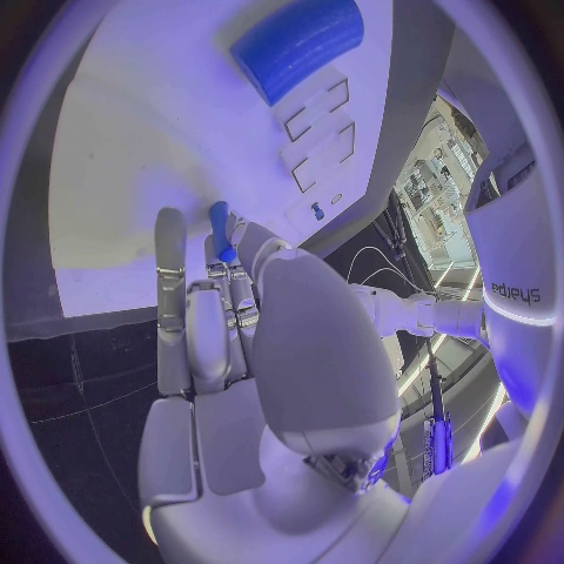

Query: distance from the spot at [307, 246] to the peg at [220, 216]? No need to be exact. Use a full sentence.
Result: The spot at [307, 246] and the peg at [220, 216] sit about 12 in from each other.
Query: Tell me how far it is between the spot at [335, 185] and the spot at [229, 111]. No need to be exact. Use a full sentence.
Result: The Euclidean distance from the spot at [335, 185] to the spot at [229, 111] measures 7 in.
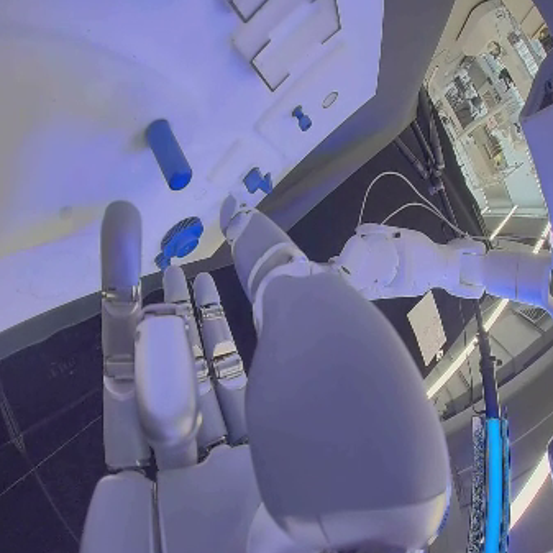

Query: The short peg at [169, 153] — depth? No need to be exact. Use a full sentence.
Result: From the viewpoint of this photo, the short peg at [169, 153] is 5 in away.
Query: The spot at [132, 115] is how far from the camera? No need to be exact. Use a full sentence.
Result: From the viewpoint of this photo, the spot at [132, 115] is 4 in away.
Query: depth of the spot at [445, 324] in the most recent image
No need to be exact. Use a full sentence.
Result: The z-distance from the camera to the spot at [445, 324] in the most recent image is 41 in.
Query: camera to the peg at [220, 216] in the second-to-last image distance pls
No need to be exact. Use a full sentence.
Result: The camera depth at the peg at [220, 216] in the second-to-last image is 5 in.
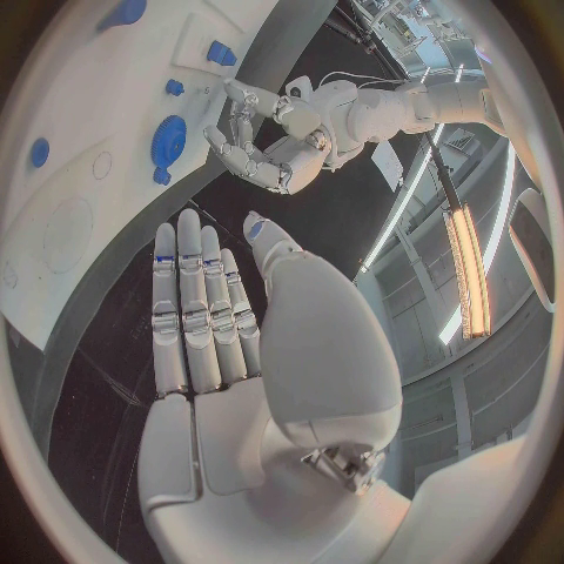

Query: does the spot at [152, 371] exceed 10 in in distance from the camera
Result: Yes
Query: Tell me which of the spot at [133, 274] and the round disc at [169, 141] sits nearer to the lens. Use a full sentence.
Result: From the camera's viewpoint, the closer of the spot at [133, 274] and the round disc at [169, 141] is the round disc at [169, 141].
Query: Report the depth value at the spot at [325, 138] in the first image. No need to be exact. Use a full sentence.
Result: Seen from the camera, the spot at [325, 138] in the first image lies at a depth of 4 in.
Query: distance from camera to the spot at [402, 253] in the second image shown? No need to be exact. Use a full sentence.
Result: From where the picture was taken, the spot at [402, 253] in the second image shown is about 15 in away.
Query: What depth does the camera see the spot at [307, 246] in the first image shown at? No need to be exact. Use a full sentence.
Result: Seen from the camera, the spot at [307, 246] in the first image shown lies at a depth of 16 in.
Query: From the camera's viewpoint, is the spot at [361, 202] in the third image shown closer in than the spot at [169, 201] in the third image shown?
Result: No
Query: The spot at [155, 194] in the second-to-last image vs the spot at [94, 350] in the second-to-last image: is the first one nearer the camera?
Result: Yes
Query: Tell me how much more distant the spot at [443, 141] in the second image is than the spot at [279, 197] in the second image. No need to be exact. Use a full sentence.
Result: The extra depth of the spot at [443, 141] in the second image over the spot at [279, 197] in the second image is 26 in.
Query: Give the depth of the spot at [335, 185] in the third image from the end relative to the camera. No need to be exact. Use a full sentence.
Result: The depth of the spot at [335, 185] in the third image from the end is 8 in.
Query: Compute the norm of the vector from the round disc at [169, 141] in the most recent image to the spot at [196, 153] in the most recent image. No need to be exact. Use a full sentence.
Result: The distance from the round disc at [169, 141] in the most recent image to the spot at [196, 153] in the most recent image is 5 in.
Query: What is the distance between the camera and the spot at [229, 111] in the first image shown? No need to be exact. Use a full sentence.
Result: The spot at [229, 111] in the first image shown is at a depth of 3 in.
